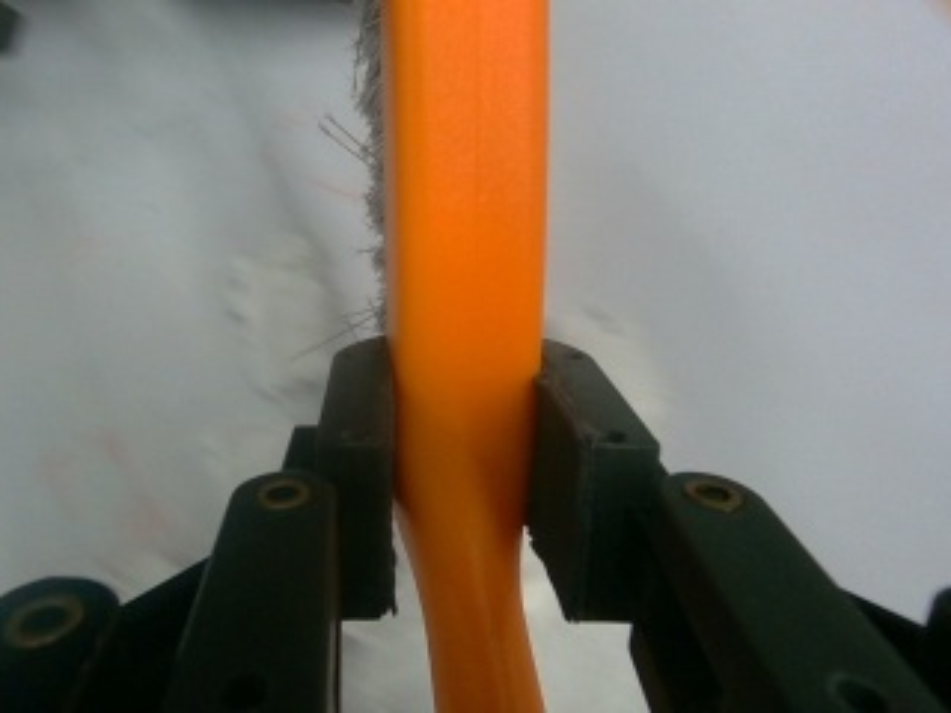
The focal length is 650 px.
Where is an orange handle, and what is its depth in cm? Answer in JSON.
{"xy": [465, 46], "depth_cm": 8.3}
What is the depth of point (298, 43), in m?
0.279
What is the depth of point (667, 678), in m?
0.069
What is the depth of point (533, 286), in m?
0.090
